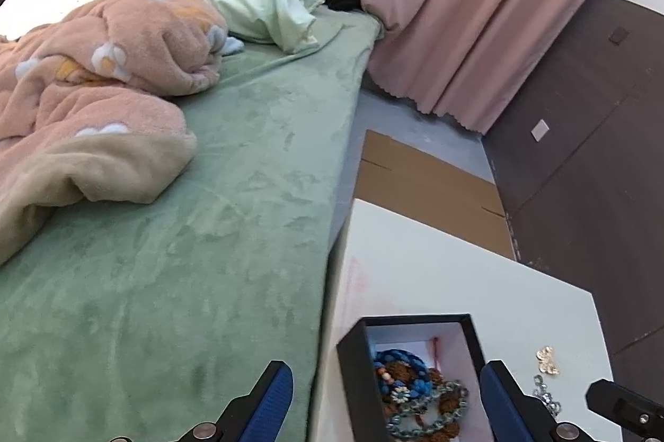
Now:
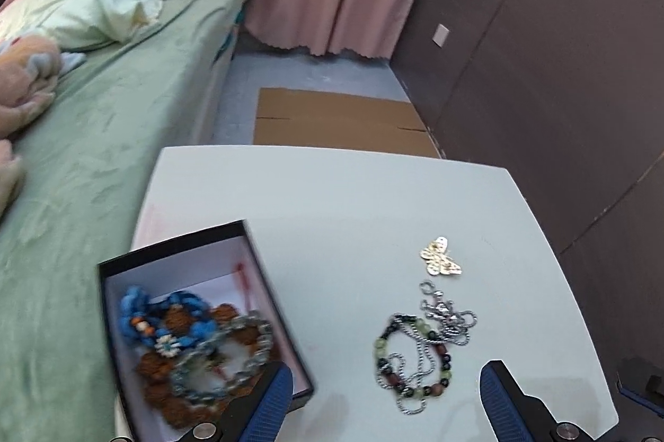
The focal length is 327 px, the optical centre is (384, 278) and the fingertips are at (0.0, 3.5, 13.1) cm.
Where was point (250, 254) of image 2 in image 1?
[469, 340]
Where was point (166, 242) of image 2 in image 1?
[418, 315]
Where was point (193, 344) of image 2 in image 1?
[418, 397]
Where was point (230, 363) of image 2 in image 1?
[428, 412]
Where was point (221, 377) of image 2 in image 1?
[419, 422]
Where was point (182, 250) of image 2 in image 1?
[422, 322]
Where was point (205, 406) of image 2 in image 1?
out of view
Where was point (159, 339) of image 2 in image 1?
[396, 388]
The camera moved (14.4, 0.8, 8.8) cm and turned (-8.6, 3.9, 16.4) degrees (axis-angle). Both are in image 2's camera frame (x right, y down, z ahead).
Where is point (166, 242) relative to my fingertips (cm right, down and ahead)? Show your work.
In image 1: (418, 315)
Lens distortion: too large to triangulate
Estimated depth ≈ 16.7 cm
Right of the camera ≈ -13.4 cm
Down from the camera ≈ -2.2 cm
Offset = (right, down, depth) − fingertips = (-13.4, -2.2, 16.7) − (0.0, 3.5, 13.1) = (-13.4, -5.7, 3.6) cm
Would the fingertips close on that exact spot? no
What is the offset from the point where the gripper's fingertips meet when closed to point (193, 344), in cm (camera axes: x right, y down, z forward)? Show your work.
In image 1: (418, 397)
Lens distortion: too large to triangulate
Estimated depth ≈ 17.0 cm
Right of the camera ≈ -11.5 cm
Down from the camera ≈ 4.0 cm
Offset = (right, down, depth) − fingertips = (-11.5, 4.0, 17.0) − (0.0, 3.5, 13.1) = (-11.5, 0.5, 3.9) cm
Would the fingertips close on that exact spot? no
